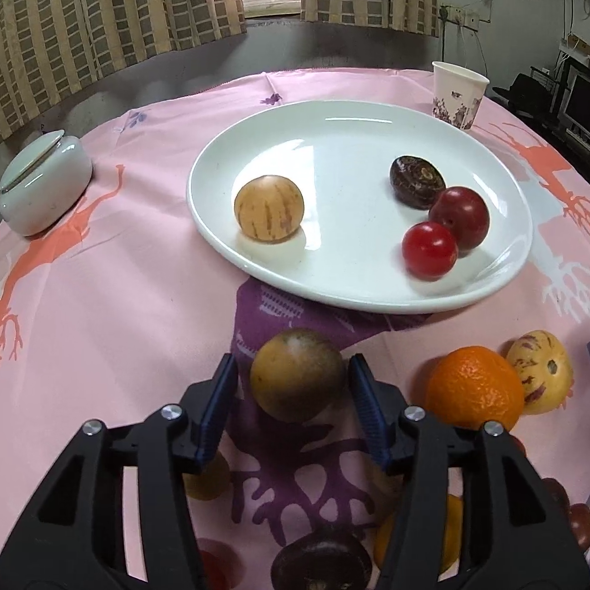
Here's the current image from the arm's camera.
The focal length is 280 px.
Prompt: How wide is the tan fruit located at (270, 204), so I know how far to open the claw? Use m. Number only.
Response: 0.040

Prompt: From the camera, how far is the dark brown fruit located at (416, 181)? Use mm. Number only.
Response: 166

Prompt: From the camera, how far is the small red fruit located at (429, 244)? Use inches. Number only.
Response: 5.0

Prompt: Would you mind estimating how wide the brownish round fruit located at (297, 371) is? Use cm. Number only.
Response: 3.9

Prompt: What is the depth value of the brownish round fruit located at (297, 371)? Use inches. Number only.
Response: 4.0

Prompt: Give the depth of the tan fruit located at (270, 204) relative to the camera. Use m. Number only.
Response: 0.147

